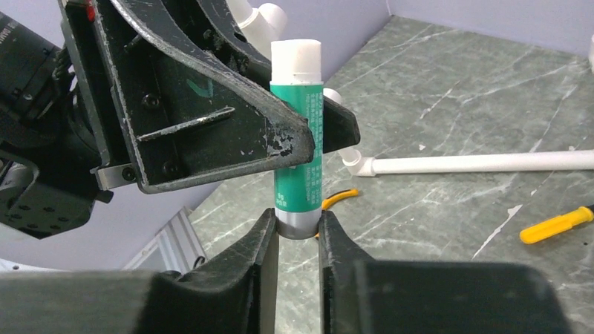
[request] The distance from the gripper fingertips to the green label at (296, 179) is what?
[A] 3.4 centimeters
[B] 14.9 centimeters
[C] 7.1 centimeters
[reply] A
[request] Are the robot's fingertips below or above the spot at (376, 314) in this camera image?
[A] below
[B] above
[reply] B
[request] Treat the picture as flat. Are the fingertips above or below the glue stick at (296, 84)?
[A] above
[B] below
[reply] B
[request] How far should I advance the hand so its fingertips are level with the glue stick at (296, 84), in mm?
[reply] 12 millimeters
